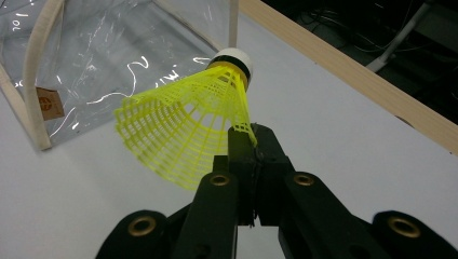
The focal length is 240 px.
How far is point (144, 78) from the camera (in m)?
0.295
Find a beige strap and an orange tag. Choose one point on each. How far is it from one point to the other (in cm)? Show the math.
Beige strap: pixel (46, 24), depth ≈ 18.9 cm
Orange tag: pixel (48, 95), depth ≈ 21.5 cm
Difference across the image ≈ 5.7 cm
Depth difference = 21.5 − 18.9 = 2.6 cm
Distance = √(difference across the image² + depth difference²) = √(5.7² + 2.6²) = 6.3 cm
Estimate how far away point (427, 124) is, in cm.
33.6
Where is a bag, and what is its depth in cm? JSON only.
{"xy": [90, 51], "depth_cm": 31.2}
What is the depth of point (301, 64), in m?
0.347
